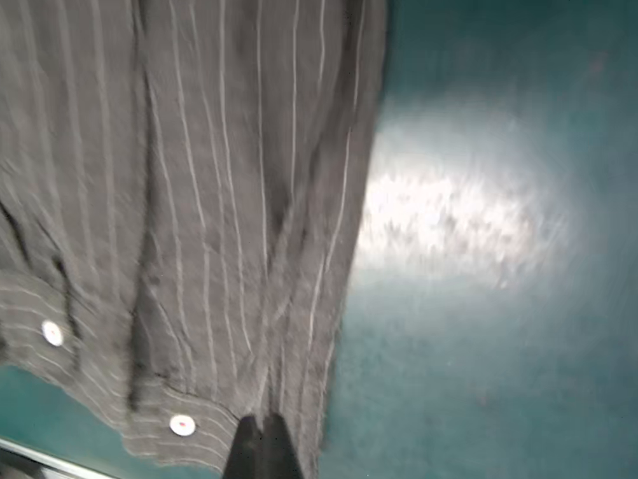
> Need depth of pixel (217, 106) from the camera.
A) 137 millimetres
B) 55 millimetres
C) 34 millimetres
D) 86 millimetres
A
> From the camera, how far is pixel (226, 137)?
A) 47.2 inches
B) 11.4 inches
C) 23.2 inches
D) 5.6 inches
D
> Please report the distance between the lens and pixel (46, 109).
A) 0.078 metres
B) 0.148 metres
B
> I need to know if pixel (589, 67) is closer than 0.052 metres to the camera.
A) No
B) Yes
A
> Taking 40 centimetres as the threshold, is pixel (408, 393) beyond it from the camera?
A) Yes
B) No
B
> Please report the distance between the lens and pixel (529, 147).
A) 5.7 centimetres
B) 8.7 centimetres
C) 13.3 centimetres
C
